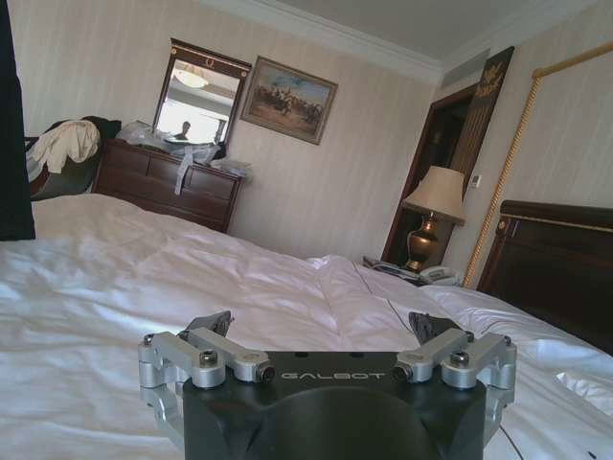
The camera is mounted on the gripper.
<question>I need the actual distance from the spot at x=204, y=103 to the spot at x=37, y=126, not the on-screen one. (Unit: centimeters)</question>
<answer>154.2 centimeters.</answer>
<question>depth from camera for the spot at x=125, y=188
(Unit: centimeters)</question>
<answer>315.8 centimeters.</answer>
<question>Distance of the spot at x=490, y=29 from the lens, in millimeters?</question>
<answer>2894 millimeters.</answer>
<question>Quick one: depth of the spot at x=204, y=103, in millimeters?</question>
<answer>3539 millimeters.</answer>
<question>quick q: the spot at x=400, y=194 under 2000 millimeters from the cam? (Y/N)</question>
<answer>N.</answer>
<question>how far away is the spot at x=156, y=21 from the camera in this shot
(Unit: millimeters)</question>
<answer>3431 millimeters.</answer>
